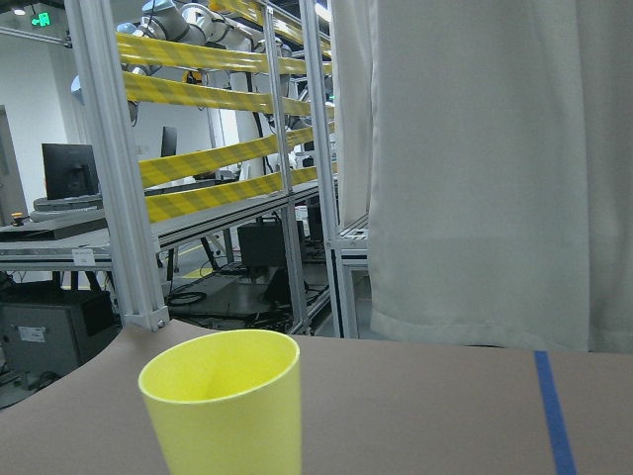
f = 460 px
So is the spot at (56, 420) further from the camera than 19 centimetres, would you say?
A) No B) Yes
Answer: B)
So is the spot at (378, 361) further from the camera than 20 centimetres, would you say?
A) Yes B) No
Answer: A)
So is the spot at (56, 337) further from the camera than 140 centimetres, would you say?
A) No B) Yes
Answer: B)
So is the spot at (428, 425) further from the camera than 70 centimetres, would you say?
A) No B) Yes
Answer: A)
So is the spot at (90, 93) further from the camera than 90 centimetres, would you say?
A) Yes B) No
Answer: B)
